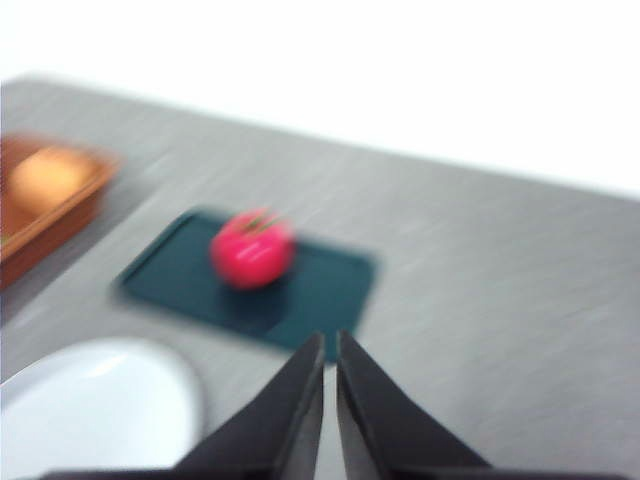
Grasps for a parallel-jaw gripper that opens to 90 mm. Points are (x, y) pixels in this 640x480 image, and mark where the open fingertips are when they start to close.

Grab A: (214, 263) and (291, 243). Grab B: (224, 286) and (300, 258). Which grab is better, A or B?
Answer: A

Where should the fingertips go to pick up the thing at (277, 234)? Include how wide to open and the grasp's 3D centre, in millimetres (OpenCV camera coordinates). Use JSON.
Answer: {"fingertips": [[210, 256], [295, 250]], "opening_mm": 90, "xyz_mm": [-79, 16, 482]}

